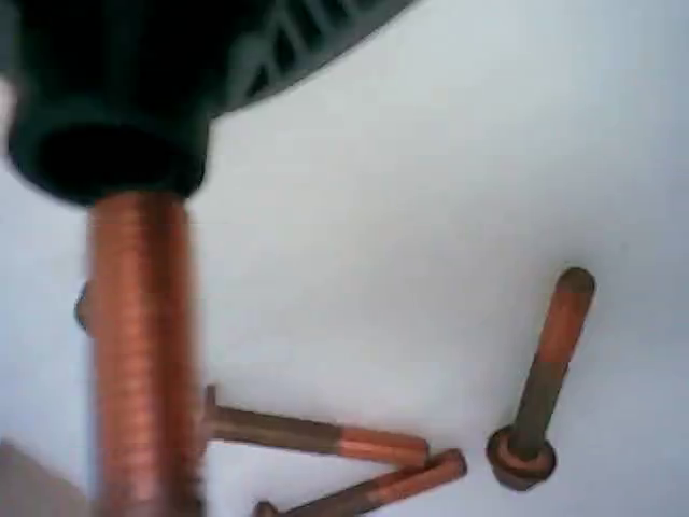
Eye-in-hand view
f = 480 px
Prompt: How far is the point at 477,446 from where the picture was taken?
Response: About 8.5 in.

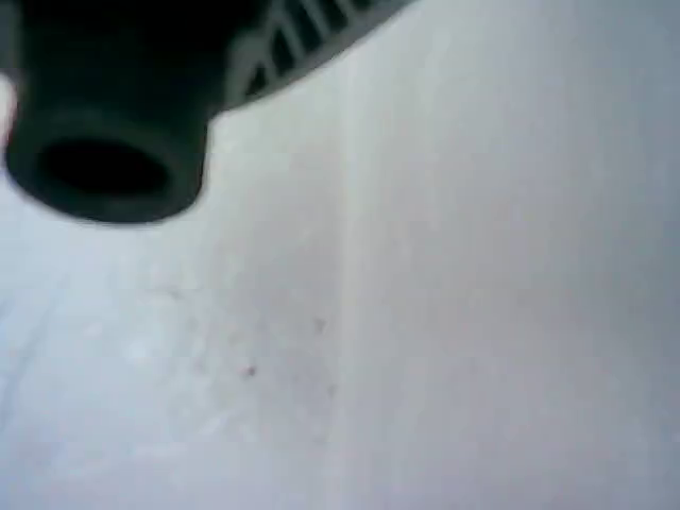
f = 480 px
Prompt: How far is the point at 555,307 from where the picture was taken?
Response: About 8.8 in.

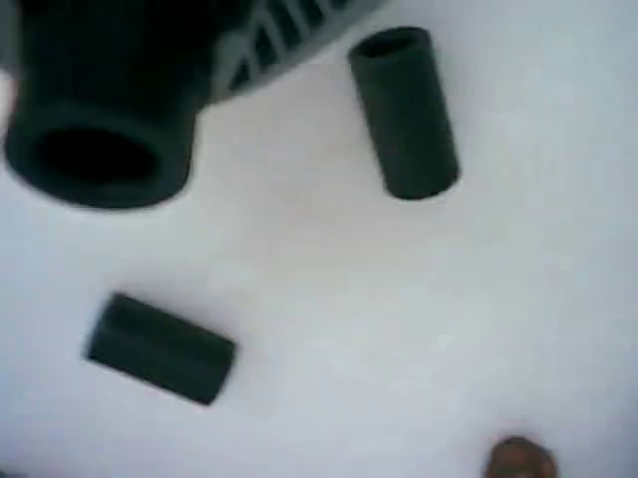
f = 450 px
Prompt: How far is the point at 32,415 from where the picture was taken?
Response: About 7.9 in.

